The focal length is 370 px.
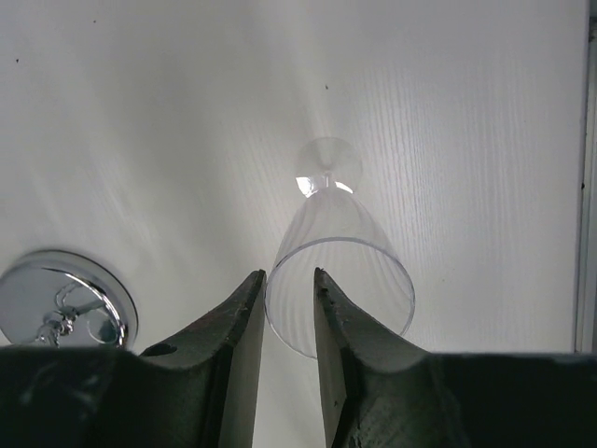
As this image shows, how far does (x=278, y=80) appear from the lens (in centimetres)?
29.4

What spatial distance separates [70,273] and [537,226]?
1.468 feet

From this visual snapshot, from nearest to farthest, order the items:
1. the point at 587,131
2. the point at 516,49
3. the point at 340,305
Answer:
the point at 340,305 → the point at 516,49 → the point at 587,131

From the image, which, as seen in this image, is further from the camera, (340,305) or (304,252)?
(304,252)

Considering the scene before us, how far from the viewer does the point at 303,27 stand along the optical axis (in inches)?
10.94

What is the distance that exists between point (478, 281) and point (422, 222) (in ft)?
0.29

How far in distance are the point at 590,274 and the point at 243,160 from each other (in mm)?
349

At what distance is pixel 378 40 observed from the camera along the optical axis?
0.28 m

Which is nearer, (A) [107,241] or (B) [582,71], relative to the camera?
(B) [582,71]

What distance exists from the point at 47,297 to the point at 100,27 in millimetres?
260

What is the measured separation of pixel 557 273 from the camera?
35.1 centimetres

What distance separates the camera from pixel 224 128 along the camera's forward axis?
1.019 feet

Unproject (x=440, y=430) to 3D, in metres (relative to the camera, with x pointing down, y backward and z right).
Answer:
(0.019, -0.033, 0.013)

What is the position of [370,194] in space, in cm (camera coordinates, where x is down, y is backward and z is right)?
(-2.9, -32.7, 6.5)

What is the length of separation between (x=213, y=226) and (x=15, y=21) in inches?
8.81

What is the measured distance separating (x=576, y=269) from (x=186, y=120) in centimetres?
38.9

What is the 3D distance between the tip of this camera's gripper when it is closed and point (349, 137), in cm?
19.2

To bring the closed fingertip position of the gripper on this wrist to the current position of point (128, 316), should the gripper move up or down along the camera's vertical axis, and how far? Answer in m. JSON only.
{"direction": "down", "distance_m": 0.074}

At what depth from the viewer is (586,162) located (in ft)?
1.01

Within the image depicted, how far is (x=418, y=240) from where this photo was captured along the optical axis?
13.49 inches

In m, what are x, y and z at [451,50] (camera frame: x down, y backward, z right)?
(-0.136, -0.279, 0.117)

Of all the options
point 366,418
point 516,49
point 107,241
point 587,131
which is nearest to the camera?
point 366,418

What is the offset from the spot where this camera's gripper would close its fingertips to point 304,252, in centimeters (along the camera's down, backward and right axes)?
(0.4, -20.6, 1.0)

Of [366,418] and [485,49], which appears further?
[485,49]

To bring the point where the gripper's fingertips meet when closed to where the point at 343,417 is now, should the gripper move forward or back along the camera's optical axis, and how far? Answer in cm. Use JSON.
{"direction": "back", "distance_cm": 8.3}

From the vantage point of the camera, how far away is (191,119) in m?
0.31

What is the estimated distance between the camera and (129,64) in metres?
0.29
